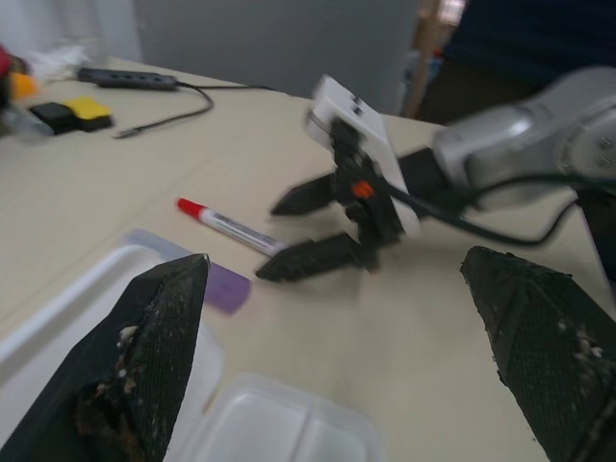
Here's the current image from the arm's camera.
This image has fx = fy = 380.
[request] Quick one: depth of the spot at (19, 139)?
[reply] Measured from the camera, the spot at (19, 139) is 42.3 cm away.
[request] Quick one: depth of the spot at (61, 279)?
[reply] Measured from the camera, the spot at (61, 279) is 26.7 cm away.
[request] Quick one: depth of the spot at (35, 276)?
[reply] Measured from the camera, the spot at (35, 276) is 26.7 cm away.
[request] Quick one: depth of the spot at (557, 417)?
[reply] Measured from the camera, the spot at (557, 417) is 6.7 cm away.
